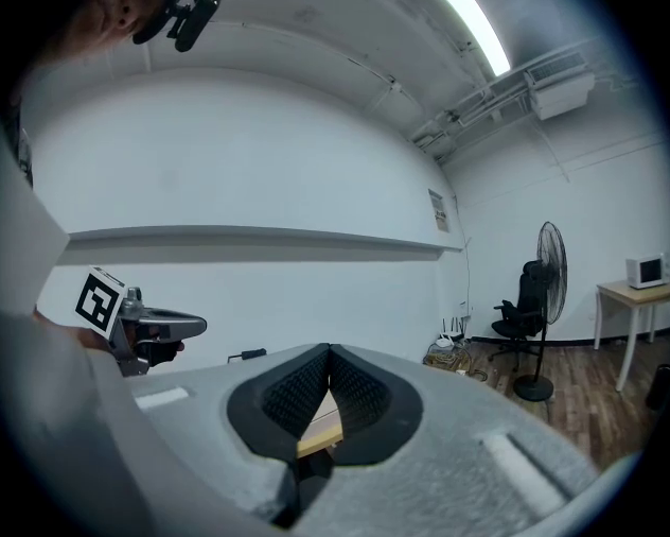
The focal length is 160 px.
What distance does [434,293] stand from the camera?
1.678 m

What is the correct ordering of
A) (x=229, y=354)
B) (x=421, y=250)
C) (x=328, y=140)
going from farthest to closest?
1. (x=421, y=250)
2. (x=328, y=140)
3. (x=229, y=354)

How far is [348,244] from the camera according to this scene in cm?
117.6

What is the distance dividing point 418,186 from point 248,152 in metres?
1.689

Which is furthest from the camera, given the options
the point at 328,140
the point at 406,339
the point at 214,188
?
the point at 406,339

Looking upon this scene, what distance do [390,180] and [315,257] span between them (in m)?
1.009

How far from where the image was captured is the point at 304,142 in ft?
3.035

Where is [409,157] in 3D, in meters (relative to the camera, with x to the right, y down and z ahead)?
(0.921, -1.358, 1.636)

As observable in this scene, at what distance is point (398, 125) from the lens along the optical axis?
1.613m

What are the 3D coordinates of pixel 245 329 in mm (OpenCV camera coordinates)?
(-489, 335, 781)

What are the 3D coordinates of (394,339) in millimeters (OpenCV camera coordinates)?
(524, 617, 1293)

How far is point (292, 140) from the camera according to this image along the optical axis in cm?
87.9

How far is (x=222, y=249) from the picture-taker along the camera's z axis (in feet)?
2.532

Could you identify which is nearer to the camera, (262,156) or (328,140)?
(262,156)

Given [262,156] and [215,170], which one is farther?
[262,156]

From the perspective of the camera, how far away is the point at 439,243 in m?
1.606

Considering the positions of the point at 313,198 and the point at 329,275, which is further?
the point at 329,275

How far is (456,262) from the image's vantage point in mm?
1964

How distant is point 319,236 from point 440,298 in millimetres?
1672

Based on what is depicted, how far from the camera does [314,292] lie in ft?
3.293

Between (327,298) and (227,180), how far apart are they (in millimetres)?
897

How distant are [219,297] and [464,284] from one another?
2825mm

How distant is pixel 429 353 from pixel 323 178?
1.867 metres
